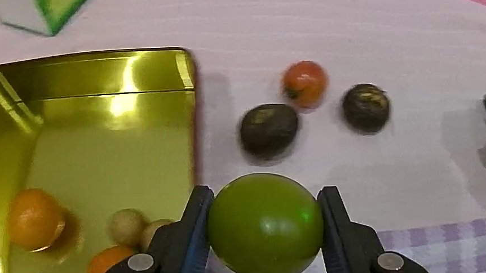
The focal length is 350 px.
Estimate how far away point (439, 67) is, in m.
0.285
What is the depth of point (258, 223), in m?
0.093
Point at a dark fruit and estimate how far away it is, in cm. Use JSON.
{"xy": [367, 104], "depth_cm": 23.4}
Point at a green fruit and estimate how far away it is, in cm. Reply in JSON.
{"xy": [266, 226], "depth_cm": 9.3}
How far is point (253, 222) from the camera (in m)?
0.093
